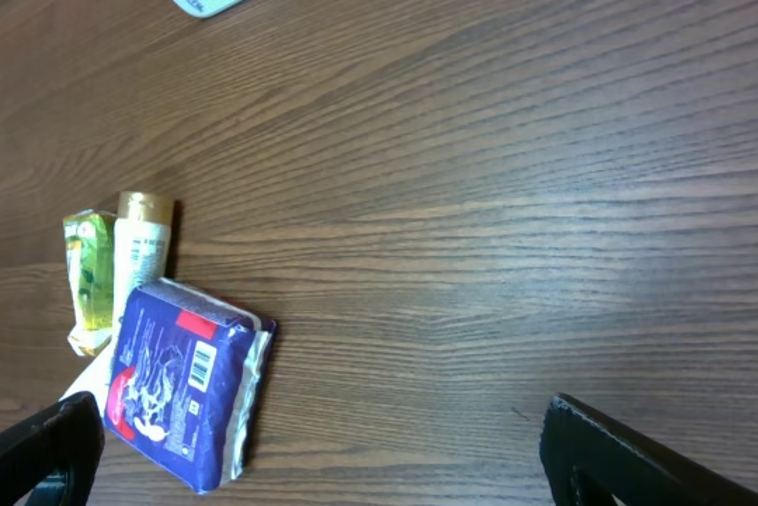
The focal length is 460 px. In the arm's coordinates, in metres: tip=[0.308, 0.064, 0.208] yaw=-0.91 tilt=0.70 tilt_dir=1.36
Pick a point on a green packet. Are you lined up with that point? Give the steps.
Green packet: pixel (87, 225)
Going straight down, the gripper lands at: (484, 333)
Offset right in the image ≈ -0.345 m
Offset up in the image ≈ 0.084 m
Image right, in the arm's axes = (cos(yaw), sin(yaw)) = (cos(-0.91), sin(-0.91)) = (0.614, -0.790)
Image up, in the arm's axes = (-sin(yaw), cos(yaw)) = (0.790, 0.614)
Move = offset right × image right + offset up × image up = -0.345 × (0.614, -0.790) + 0.084 × (0.790, 0.614) = (-0.145, 0.324) m
New position = tip + move = (0.308, 0.064) + (-0.145, 0.324) = (0.163, 0.388) m
Length of the move = √((-0.145)² + 0.324²) = 0.355 m
Lined up (within 0.02 m)? 0.355 ≥ 0.02, so no
